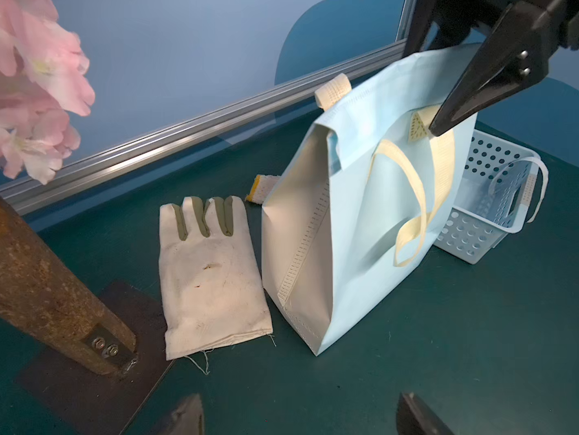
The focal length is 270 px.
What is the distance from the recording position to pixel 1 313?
0.182m

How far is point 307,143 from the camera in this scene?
182 mm

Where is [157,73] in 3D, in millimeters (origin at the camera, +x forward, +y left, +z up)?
(449, 199, 202)

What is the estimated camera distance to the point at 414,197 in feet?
0.759

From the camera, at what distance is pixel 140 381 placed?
290 mm

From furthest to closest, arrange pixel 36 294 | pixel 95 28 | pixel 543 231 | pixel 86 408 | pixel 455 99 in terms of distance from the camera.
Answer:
pixel 543 231 → pixel 95 28 → pixel 86 408 → pixel 36 294 → pixel 455 99

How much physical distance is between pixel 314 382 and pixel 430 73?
0.287 metres

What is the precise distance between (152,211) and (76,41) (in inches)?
13.11

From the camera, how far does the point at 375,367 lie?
299mm

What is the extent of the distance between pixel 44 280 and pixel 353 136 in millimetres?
228

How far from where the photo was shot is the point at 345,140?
0.543 feet

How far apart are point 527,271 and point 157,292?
0.526 m

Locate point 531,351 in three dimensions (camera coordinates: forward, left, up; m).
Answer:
(0.311, -0.299, -0.154)

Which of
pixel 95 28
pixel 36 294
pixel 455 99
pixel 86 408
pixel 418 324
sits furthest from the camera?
pixel 95 28

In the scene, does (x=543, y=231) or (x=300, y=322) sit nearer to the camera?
(x=300, y=322)

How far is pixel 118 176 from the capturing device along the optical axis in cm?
46.3

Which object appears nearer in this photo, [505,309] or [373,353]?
[373,353]

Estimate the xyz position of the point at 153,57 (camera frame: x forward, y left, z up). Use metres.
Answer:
(0.435, 0.198, 0.216)

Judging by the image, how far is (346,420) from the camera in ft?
0.874

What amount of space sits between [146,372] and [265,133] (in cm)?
45.7

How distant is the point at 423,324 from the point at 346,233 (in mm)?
217

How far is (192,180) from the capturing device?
0.504m

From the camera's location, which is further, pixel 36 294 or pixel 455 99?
pixel 36 294
